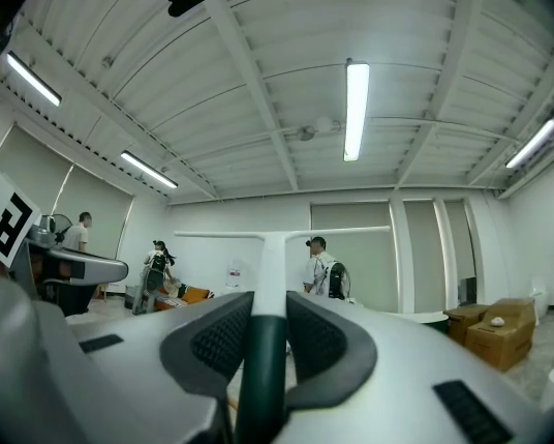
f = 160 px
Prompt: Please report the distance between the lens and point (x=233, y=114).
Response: 1.573 meters.

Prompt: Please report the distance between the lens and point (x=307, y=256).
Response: 2.672 meters.

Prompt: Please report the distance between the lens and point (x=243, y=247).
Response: 3.032 meters.

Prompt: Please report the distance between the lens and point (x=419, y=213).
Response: 2.329 meters.

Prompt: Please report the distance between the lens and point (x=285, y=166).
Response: 2.217 meters.

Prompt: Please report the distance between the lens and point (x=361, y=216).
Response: 2.702 meters.

